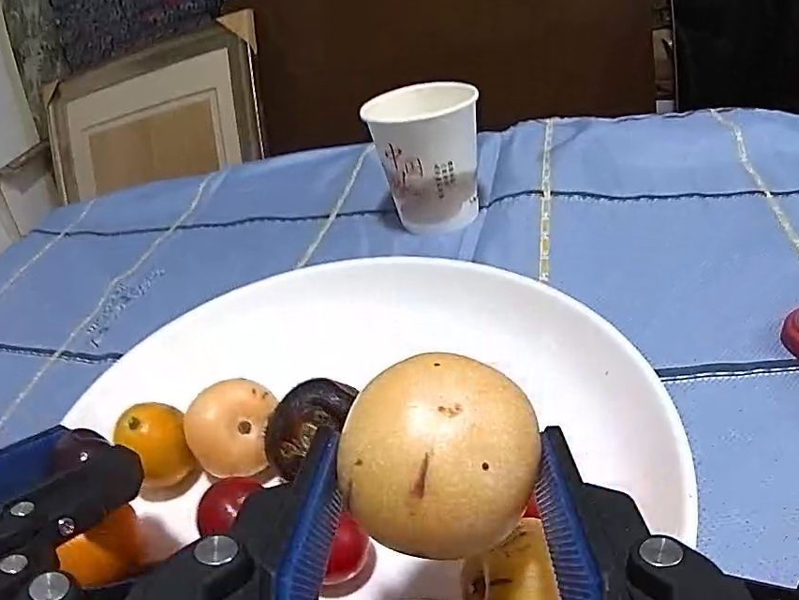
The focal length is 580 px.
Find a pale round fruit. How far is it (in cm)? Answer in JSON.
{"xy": [439, 445], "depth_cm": 10.6}
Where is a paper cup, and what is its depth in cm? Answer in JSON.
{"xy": [424, 128], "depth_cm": 31.9}
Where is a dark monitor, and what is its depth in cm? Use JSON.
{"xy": [789, 14], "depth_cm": 84.7}
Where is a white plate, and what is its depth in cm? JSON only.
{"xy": [341, 319], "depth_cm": 27.8}
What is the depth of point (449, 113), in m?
0.319
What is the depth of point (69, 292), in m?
0.398
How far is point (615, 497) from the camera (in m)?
0.094
